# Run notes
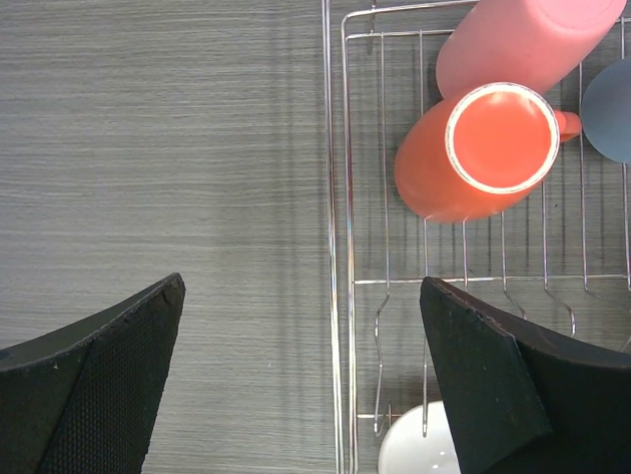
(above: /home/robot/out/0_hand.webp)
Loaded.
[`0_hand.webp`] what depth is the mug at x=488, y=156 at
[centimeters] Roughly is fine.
20 centimeters.
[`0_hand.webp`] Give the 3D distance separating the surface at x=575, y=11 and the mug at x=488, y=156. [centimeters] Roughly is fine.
8 centimeters.
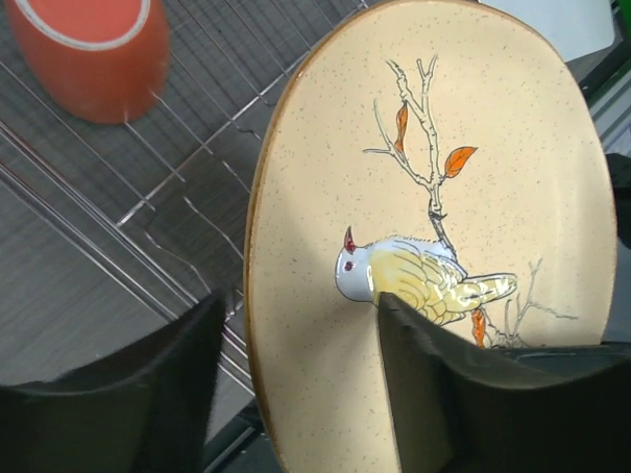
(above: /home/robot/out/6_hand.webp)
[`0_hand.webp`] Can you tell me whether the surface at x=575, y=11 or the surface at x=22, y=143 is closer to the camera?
The surface at x=575, y=11.
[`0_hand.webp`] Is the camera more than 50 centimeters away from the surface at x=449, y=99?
No.
